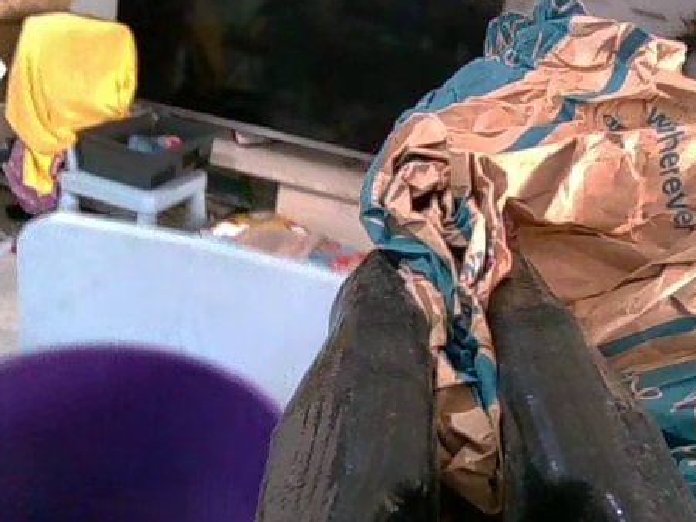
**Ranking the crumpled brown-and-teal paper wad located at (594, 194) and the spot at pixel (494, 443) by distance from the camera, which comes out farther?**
the crumpled brown-and-teal paper wad located at (594, 194)

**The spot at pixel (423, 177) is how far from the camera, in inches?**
about 3.3 inches

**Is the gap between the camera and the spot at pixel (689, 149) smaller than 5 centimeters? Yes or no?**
no

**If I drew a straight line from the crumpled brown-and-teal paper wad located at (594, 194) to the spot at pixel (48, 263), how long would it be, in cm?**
about 62.6 centimeters

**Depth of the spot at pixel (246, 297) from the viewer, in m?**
about 0.619 meters

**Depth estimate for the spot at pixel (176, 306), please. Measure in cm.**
about 63.0 centimeters

